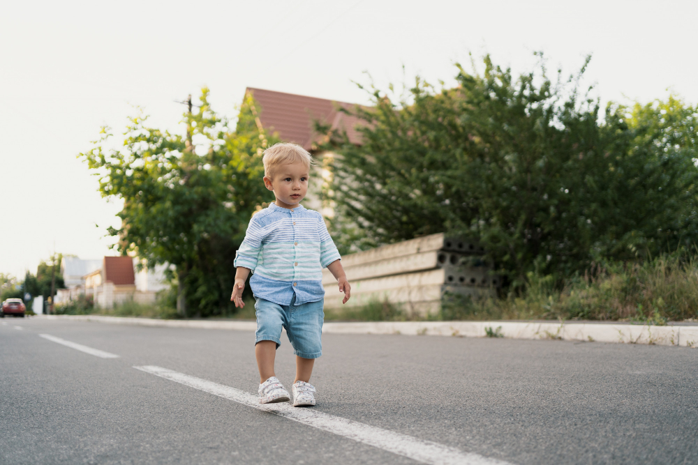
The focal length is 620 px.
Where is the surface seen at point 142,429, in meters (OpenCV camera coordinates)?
(-1.00, 0.95, 2.97)

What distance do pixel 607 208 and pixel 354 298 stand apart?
20.2ft

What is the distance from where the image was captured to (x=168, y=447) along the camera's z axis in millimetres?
2604

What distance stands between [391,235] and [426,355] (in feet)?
20.2

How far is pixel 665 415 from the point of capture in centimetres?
293

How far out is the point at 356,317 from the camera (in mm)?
12422

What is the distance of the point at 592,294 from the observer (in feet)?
25.8

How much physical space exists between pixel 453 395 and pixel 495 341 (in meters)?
3.94

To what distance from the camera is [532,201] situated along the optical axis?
923cm

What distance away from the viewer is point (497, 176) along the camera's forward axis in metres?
9.36

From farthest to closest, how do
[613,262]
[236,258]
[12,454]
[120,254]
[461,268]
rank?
[120,254] > [461,268] > [613,262] > [236,258] > [12,454]

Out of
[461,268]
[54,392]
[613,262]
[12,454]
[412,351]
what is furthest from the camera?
[461,268]

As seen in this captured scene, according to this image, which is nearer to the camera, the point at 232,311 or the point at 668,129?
the point at 668,129

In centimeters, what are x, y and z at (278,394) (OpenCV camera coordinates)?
(-38, 88, 334)

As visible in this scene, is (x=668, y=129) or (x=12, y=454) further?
(x=668, y=129)

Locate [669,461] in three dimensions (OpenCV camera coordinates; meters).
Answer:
(1.13, 0.81, 2.18)

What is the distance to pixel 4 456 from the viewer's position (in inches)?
99.7

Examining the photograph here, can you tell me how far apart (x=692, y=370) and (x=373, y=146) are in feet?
25.8

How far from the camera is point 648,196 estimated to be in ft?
28.4

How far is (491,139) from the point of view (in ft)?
32.3

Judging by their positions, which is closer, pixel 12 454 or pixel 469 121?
pixel 12 454

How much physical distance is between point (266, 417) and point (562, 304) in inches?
229

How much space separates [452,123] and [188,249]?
10.3m
